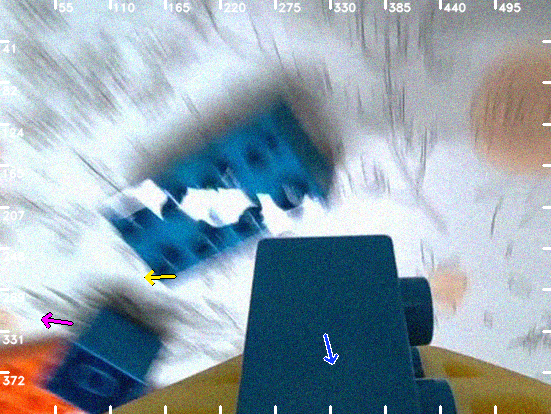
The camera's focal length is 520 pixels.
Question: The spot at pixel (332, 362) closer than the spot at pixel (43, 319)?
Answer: Yes

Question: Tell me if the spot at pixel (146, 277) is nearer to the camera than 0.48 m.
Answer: Yes

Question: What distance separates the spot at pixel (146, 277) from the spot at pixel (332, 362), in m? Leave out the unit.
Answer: 0.147

